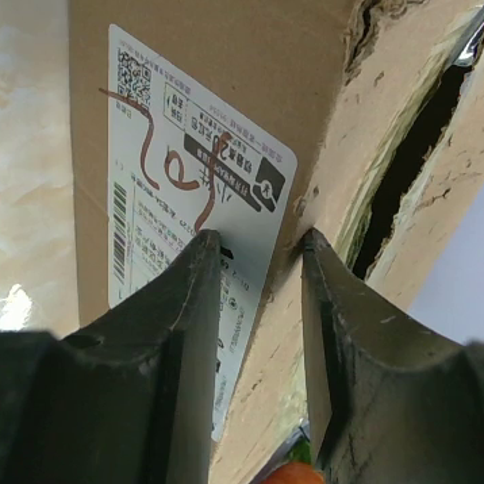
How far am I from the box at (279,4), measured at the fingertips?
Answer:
Estimated at 7.0 centimetres.
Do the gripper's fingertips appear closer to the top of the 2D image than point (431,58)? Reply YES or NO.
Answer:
NO.
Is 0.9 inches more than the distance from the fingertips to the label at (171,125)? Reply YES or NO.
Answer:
NO.
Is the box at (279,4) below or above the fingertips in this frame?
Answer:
In the frame, the box at (279,4) is above the fingertips.
